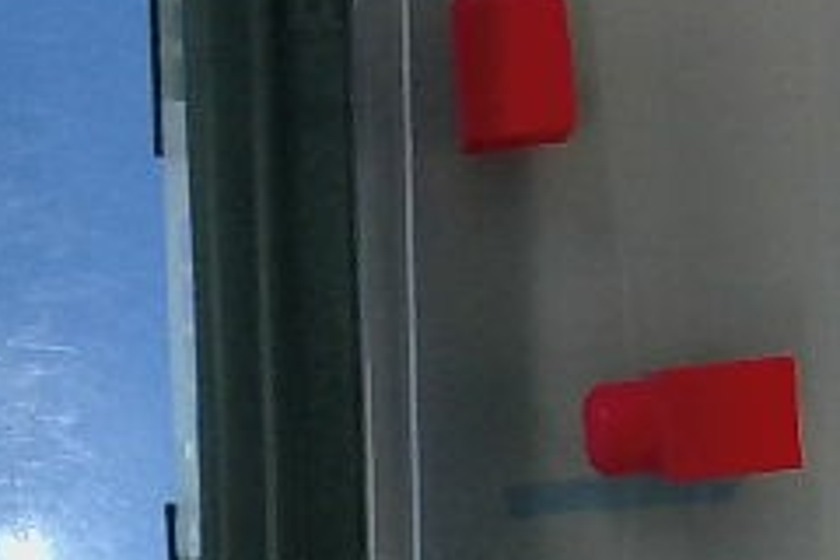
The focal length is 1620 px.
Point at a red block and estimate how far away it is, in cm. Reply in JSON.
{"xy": [694, 425], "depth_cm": 44.2}
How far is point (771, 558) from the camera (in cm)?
48.6
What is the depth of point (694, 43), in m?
0.472
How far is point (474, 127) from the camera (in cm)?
44.3
